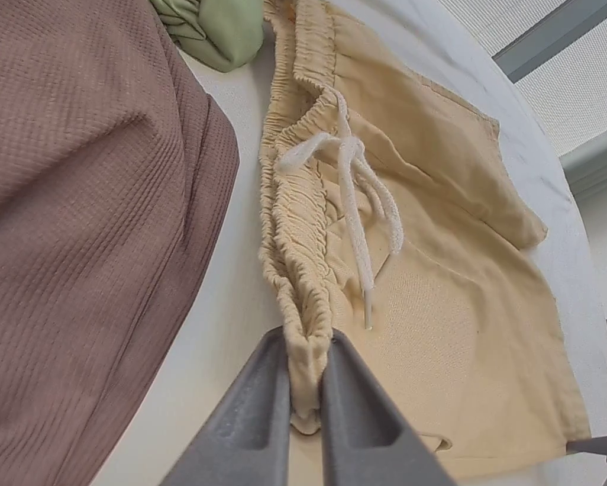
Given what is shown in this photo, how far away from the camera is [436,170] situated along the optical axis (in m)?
0.220

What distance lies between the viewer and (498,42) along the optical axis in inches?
40.32

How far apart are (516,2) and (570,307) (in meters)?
1.191

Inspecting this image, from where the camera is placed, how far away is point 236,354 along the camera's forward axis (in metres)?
0.146

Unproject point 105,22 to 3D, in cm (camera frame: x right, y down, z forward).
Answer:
(-9.5, -9.8, 10.3)

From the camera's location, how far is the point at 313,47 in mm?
162

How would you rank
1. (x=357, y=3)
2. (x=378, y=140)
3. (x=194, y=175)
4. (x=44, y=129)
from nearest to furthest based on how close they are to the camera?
(x=44, y=129)
(x=194, y=175)
(x=378, y=140)
(x=357, y=3)

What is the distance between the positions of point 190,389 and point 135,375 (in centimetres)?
2.6

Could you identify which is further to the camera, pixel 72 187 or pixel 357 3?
pixel 357 3

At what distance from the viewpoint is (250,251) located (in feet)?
0.535

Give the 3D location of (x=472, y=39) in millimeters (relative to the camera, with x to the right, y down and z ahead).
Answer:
(618, -693, 844)

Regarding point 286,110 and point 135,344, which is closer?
point 135,344

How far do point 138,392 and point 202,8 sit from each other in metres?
0.210

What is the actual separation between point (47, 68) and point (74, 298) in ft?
0.284

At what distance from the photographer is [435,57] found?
455 millimetres

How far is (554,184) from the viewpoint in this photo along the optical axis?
30.01 inches

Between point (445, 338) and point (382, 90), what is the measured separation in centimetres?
17.7

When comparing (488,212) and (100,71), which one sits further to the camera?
(488,212)

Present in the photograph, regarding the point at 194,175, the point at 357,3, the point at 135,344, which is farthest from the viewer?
the point at 357,3

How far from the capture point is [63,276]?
0.094 meters

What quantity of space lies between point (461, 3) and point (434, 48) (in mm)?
806

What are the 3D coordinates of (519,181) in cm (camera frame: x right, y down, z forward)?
(40.8, -9.8, 49.9)

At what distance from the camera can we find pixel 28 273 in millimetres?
83
